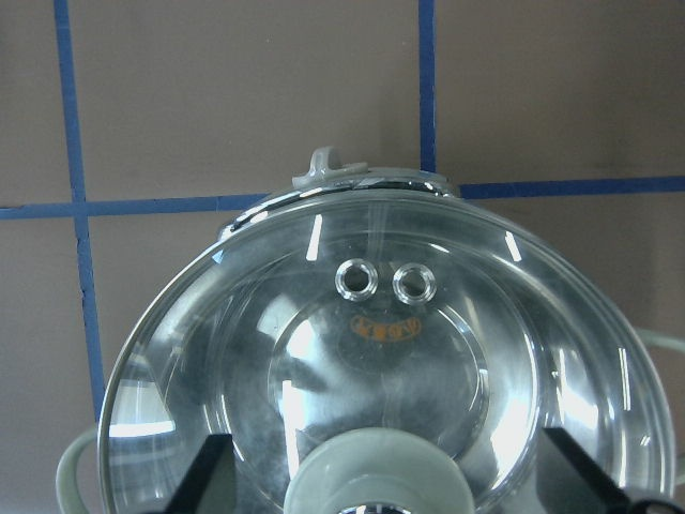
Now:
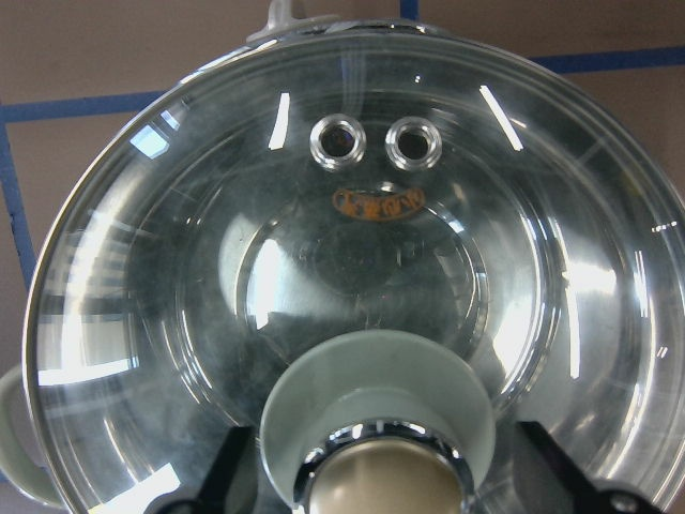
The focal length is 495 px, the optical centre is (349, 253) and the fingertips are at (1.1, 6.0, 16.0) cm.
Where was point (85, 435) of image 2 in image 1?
[136, 483]
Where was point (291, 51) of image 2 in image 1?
[325, 208]
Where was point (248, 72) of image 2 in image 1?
[292, 219]
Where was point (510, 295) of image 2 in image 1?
[509, 393]
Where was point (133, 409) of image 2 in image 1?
[171, 467]
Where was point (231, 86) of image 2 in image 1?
[278, 227]
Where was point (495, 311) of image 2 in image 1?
[495, 405]
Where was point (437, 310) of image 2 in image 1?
[442, 403]
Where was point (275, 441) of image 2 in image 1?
[295, 513]
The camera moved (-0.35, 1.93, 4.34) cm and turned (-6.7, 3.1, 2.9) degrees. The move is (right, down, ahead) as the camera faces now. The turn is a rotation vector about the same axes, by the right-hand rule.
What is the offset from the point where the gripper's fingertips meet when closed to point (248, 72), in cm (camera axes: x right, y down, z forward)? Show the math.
Same point in image 1: (292, 219)
Lens distortion: small
With the camera's turn undone = (292, 219) rotated by (6.7, -3.1, -2.9) degrees = (260, 163)
Disparity in y = 163 - 72 = 91 px
Pixels from centre = 163 - 253 = -90 px
Depth = (focal length · move down - pixels from centre · move ahead) / disparity = (495 · 1.93 - (-90) · 4.34) / 91 = (955.35 - (-390.6)) / 91 = 1345.95 / 91 = 14.8 cm
Right of the camera = (x - centre x) · depth / focal length = (248 - 349) · 14.8 / 495 = -3.0 cm
Down from the camera = (y - centre y) · depth / focal length = (72 - 253) · 14.8 / 495 = -5.4 cm
Offset = (right, down, depth) - fingertips = (-3.0, -5.4, 14.8) - (1.1, 6.0, 16.0) = (-4.1, -11.4, -1.2) cm
Would the fingertips close on that exact spot? no
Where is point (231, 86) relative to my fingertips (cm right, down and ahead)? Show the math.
Same point in image 1: (278, 227)
Lens distortion: small
With the camera's turn undone = (278, 227) rotated by (6.7, -3.1, -2.9) degrees = (247, 172)
Disparity in y = 172 - 86 = 86 px
Pixels from centre = 172 - 253 = -81 px
Depth = (focal length · move down - pixels from centre · move ahead) / disparity = (495 · 1.93 - (-81) · 4.34) / 86 = (955.35 - (-351.54)) / 86 = 1306.89 / 86 = 15.2 cm
Right of the camera = (x - centre x) · depth / focal length = (231 - 349) · 15.2 / 495 = -3.6 cm
Down from the camera = (y - centre y) · depth / focal length = (86 - 253) · 15.2 / 495 = -5.1 cm
Offset = (right, down, depth) - fingertips = (-3.6, -5.1, 15.2) - (1.1, 6.0, 16.0) = (-4.7, -11.1, -0.8) cm
Would the fingertips close on that exact spot? no
